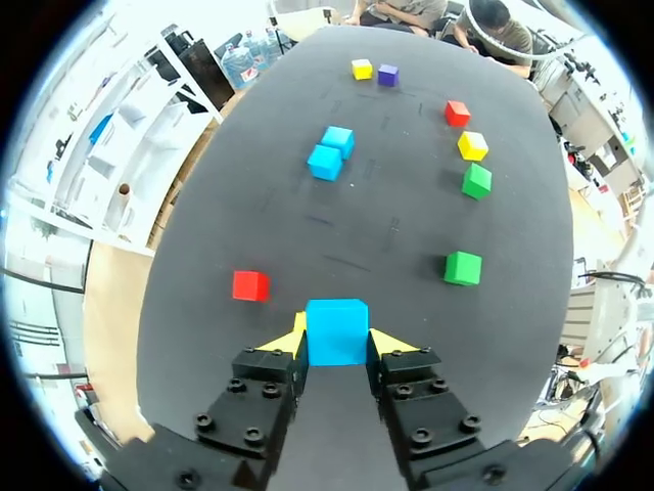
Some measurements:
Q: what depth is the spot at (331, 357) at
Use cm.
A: The spot at (331, 357) sits about 9.8 centimeters away.
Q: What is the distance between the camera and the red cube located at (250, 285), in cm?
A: It's about 21.4 centimeters away.
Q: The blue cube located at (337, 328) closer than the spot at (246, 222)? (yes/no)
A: Yes
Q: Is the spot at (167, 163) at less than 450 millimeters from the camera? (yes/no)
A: No
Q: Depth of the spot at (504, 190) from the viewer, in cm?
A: I'd estimate 23.1 centimeters.
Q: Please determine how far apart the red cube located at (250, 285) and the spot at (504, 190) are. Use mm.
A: Straight line: 354 millimeters.
